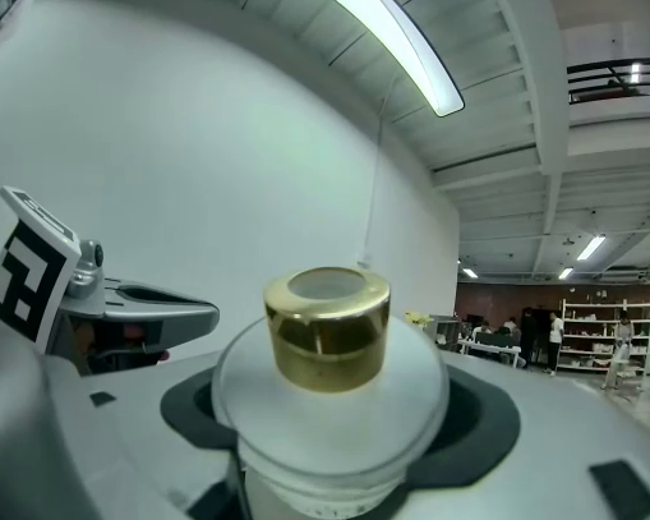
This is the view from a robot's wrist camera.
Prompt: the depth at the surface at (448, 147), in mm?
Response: roughly 1515mm

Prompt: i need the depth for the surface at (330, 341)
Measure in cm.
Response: roughly 6.4cm

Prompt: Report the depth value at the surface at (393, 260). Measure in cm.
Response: roughly 136.6cm

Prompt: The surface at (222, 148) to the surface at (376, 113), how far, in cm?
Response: roughly 123.7cm

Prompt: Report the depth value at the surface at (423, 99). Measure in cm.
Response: roughly 113.9cm

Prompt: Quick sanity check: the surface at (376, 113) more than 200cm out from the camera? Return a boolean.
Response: false

